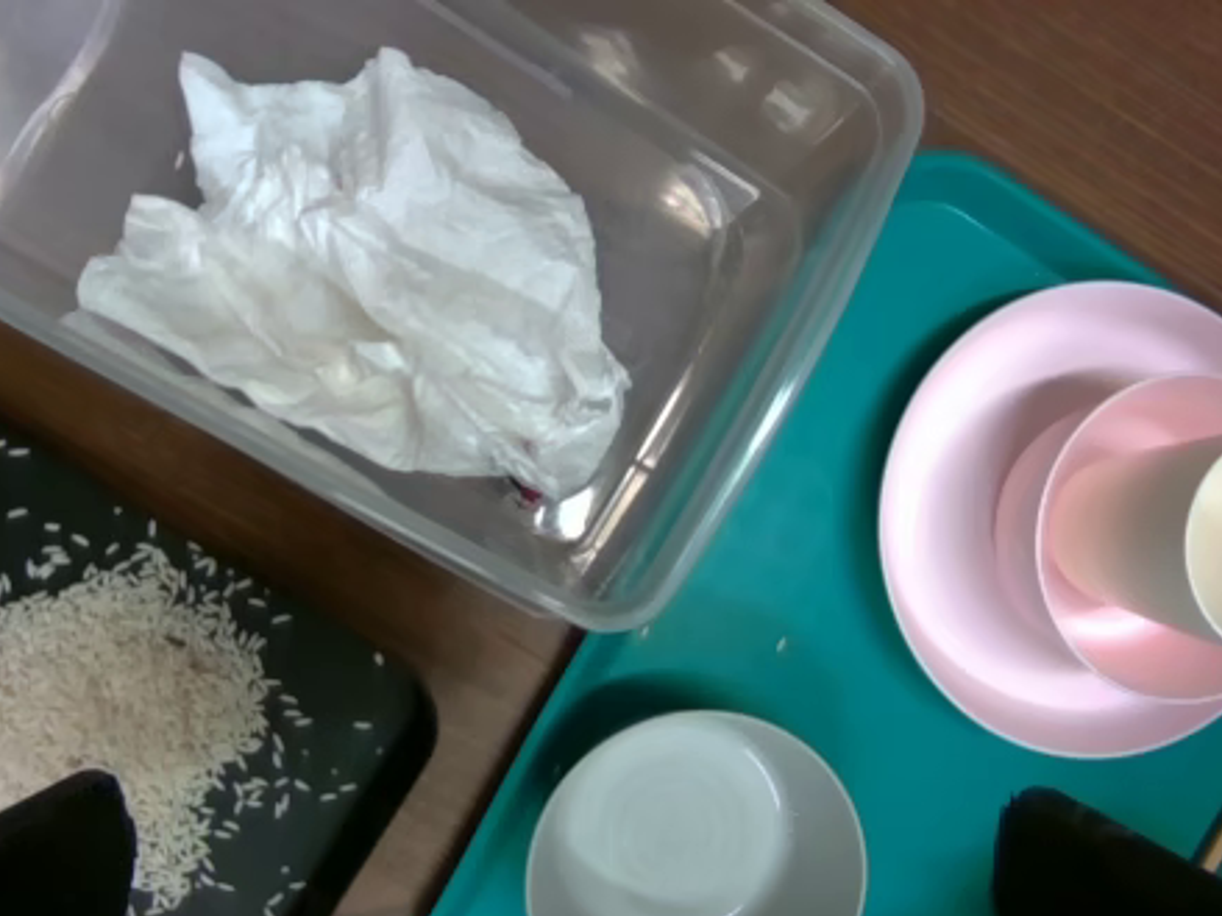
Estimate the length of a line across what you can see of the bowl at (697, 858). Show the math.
Real span ≈ 12.6 cm
Edge pixels: (530, 856), (864, 856)
Span in the image = 864 - 530 = 334 px
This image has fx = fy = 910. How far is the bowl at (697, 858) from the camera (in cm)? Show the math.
Distance from the camera = focal length × real span / span in the image = 910 × 12.6 / 334 = 34.3 cm
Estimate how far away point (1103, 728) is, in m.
0.367
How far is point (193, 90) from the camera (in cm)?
31.2
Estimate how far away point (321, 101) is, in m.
0.313
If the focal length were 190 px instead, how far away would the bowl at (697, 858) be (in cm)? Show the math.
Distance from the camera = focal length × real span / span in the image = 190 × 12.6 / 334 = 7.2 cm
